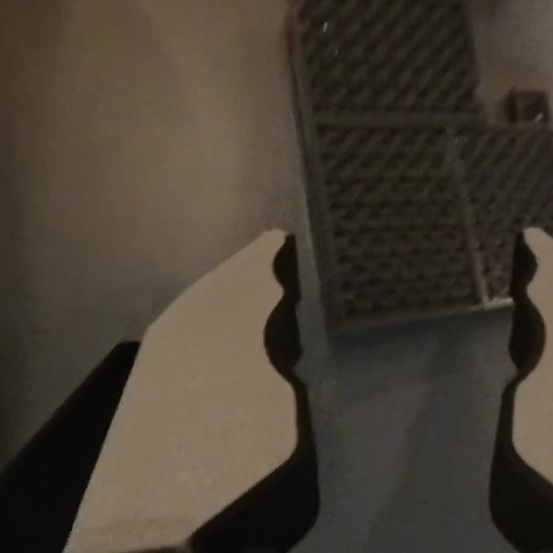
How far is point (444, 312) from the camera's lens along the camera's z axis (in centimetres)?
16.1

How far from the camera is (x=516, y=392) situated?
75 millimetres

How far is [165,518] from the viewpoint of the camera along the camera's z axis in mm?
70

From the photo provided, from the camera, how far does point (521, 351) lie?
0.317 ft

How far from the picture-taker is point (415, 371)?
0.17m

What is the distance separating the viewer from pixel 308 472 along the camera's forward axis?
7.5cm

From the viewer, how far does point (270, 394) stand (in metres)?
0.08

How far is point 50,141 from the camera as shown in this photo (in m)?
0.17
